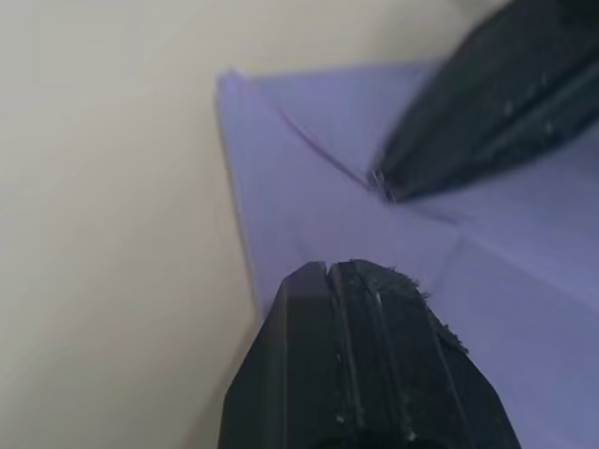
camera-to-point (276, 223) distance:
110 millimeters
farther from lens, point (473, 159) or point (332, 332):
point (473, 159)
true distance point (302, 110) to point (276, 223):
31 millimeters
point (249, 159) camera range:
118 millimeters
depth excess of point (302, 110) over point (520, 146):
22 millimeters
